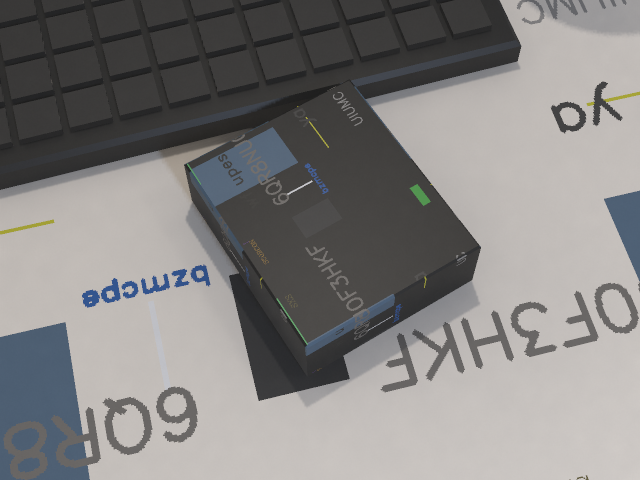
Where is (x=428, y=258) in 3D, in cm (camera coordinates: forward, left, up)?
(36.4, -3.7, -0.6)

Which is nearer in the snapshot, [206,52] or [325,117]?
[325,117]

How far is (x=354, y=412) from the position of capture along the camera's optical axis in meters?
0.367

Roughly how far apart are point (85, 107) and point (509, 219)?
0.165 metres

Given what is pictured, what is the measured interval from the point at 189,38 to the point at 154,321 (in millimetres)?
115

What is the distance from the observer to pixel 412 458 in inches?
14.16

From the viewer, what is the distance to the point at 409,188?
37.7 centimetres

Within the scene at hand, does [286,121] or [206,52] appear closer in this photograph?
[286,121]

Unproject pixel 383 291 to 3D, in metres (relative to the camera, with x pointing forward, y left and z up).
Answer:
(0.358, -0.021, -0.017)

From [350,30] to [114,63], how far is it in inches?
3.65

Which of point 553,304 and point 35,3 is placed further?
point 35,3

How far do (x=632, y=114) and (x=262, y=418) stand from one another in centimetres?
18.9

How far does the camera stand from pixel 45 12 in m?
0.428

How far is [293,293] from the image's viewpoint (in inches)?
14.10

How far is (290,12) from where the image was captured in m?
0.431

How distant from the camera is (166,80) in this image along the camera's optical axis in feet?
1.351

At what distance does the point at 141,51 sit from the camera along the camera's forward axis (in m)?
0.418
